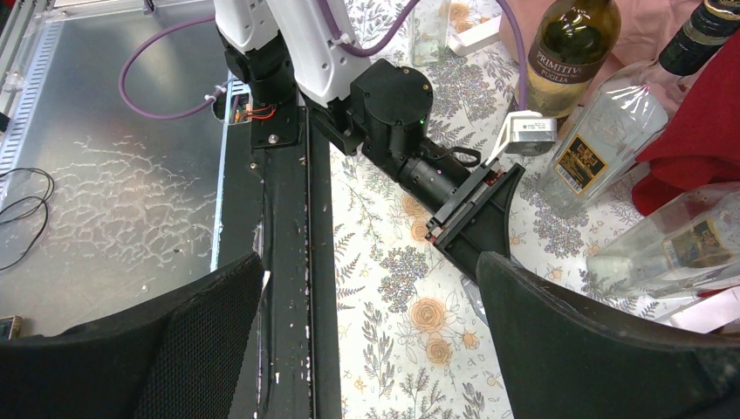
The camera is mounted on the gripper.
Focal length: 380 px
Q: What is the separation between the fingertips and the wine bottle at (635, 100), in centimeters?
A: About 29.4 centimeters.
Q: Estimate how far the cloth at (692, 161) sits to the left or right of the gripper tips. Measure in centimeters.
A: Right 29.3 centimeters.
Q: How far in the gripper's pointing direction does the cloth at (692, 161) lie beyond the fingertips, in centimeters?
A: About 17.5 centimeters.
